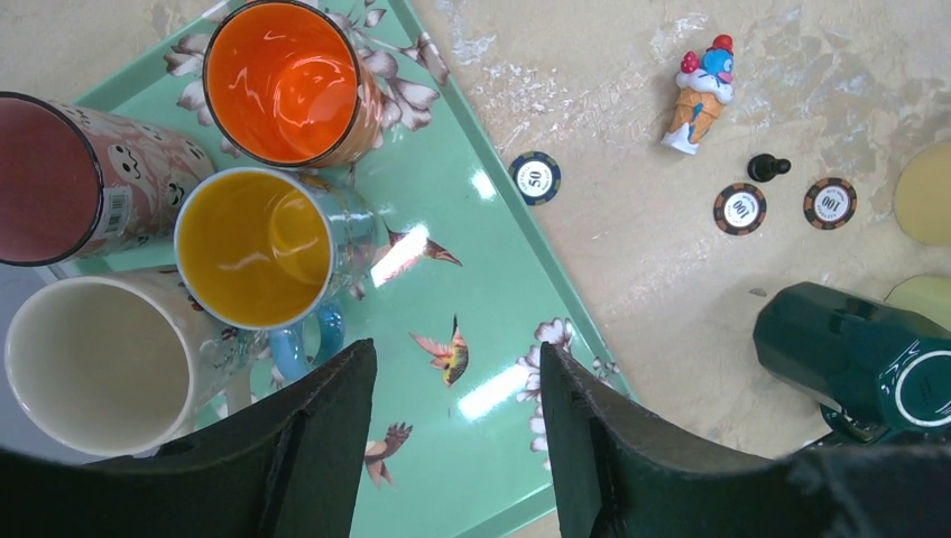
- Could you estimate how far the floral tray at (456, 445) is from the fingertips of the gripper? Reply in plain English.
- The distance from the fingertips to the floral tray is 27.1 centimeters.
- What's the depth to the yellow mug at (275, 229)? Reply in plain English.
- From the look of it, the yellow mug is 34.0 centimeters from the camera.
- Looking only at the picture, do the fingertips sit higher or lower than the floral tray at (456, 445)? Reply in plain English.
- The fingertips are higher in the picture.
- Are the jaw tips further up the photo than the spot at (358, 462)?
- Yes.
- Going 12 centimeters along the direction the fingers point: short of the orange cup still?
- Yes.
